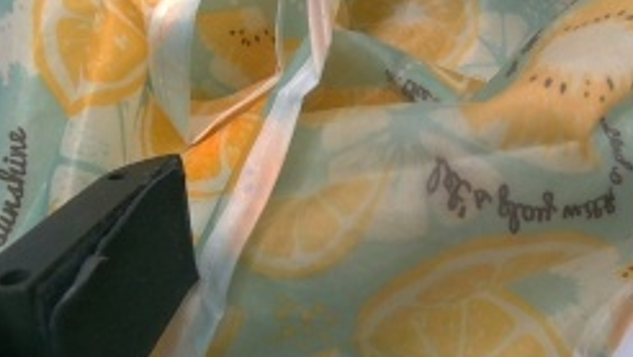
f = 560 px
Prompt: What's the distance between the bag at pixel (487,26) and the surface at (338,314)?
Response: 153 mm

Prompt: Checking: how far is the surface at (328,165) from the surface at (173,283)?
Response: 29 mm

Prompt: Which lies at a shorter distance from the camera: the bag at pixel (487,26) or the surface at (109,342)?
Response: the surface at (109,342)

